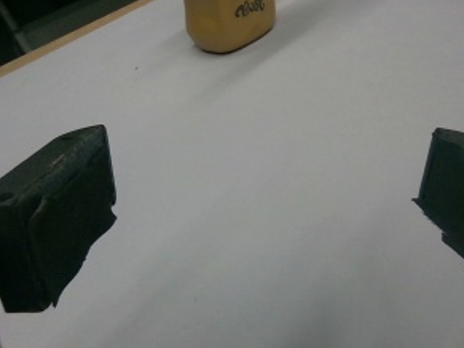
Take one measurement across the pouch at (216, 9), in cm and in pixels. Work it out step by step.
Real size: about 8.0 cm
Endpoints: (185, 9), (275, 9)
Size in the image = 275 - 185 = 90 px
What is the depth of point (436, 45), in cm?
25.9
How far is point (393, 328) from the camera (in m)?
0.126
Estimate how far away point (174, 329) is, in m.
0.141
